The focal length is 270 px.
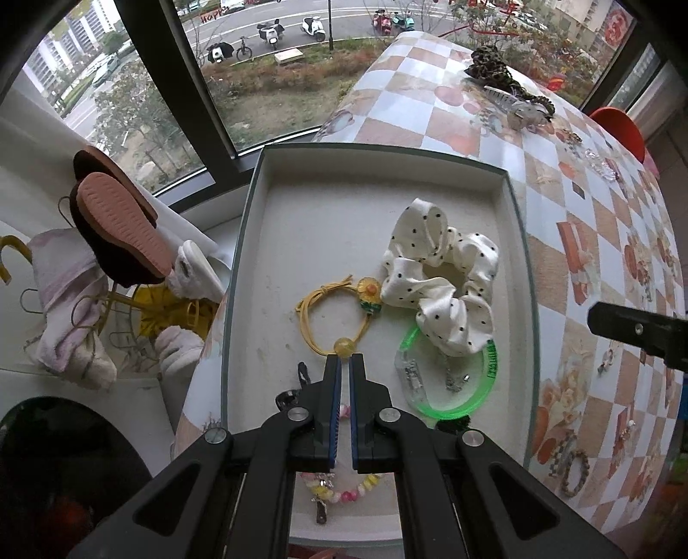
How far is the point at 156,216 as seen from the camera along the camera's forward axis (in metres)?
0.425

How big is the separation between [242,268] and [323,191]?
0.305ft

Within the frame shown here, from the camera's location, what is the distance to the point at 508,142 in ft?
0.796

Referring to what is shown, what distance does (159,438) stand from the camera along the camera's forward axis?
54.8 centimetres

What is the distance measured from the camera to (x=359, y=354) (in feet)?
0.391

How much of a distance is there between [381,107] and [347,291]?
8.54 inches

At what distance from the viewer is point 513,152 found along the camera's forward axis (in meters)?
0.239

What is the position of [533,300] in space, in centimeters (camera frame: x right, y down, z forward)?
(13.7, 0.5, 16.1)

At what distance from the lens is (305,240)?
0.649 ft

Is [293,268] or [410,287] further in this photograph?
[293,268]

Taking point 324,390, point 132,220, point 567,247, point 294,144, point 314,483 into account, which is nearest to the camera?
point 324,390

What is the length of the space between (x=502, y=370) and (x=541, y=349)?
1.98 inches

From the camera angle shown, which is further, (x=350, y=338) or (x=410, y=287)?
(x=350, y=338)

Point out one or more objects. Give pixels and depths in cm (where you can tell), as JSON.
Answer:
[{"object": "pastel beaded bracelet", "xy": [344, 495]}, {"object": "translucent green plastic bangle", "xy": [451, 387]}, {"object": "white polka-dot fabric scrunchie", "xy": [438, 275], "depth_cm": 17.6}, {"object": "leopard-print fabric hair accessory", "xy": [489, 65]}, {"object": "silver metal clip", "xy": [515, 108], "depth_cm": 23.4}, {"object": "checkered worktop", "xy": [429, 121], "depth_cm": 24.0}]

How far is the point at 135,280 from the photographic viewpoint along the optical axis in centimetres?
33.7

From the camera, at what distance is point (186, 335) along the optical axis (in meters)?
0.543

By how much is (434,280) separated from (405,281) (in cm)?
2.0

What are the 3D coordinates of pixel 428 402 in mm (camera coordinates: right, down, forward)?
(54, 73, 162)
